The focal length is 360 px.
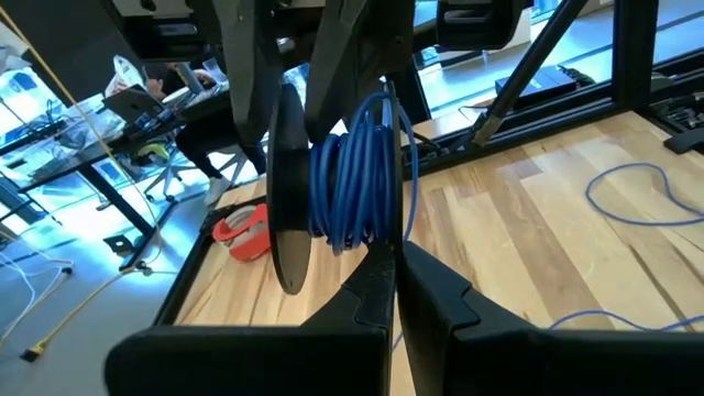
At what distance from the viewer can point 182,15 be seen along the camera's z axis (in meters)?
0.163

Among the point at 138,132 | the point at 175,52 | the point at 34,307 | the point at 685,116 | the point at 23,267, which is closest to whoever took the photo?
the point at 175,52

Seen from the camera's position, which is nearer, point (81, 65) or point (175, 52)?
point (175, 52)

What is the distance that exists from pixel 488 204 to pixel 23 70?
4.124 metres

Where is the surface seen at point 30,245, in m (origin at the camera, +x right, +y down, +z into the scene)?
(-3.342, 0.456, 3.624)

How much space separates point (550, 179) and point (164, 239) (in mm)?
2855

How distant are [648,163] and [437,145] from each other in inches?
10.79

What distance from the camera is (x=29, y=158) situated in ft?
6.972

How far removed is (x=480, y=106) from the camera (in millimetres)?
655

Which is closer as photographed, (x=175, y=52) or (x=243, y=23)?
(x=243, y=23)

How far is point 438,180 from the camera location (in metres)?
0.552

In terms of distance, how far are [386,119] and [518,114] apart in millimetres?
526

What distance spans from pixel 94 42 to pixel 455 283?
3.831 meters

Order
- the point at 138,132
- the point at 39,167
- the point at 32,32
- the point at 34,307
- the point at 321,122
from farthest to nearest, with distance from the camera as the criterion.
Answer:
the point at 32,32 > the point at 34,307 > the point at 39,167 > the point at 138,132 > the point at 321,122

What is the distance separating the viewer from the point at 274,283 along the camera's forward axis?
20.25 inches

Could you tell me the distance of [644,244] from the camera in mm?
345

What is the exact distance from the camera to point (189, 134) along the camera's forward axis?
227.9 cm

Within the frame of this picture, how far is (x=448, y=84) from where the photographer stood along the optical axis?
2.688m

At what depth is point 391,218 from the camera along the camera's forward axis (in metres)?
0.108

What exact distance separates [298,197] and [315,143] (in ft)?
0.059

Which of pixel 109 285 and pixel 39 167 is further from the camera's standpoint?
pixel 109 285

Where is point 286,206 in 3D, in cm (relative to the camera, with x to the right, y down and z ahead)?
(-2.1, 0.1, 10.8)

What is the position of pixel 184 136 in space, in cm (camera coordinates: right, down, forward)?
(-110.9, -41.9, 229.9)
